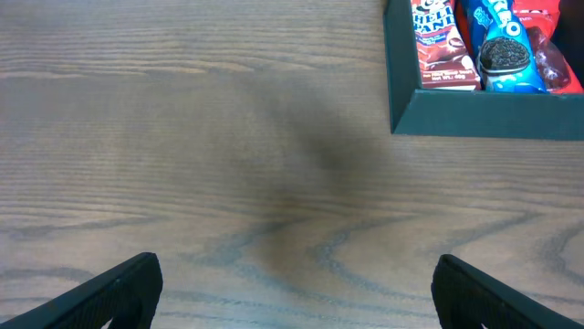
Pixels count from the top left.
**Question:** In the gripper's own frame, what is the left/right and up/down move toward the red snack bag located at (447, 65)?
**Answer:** right 150 millimeters, up 33 millimeters

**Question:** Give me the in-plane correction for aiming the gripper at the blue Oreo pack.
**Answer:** right 189 millimeters, up 57 millimeters

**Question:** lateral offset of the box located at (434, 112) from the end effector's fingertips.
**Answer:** right 134 millimeters

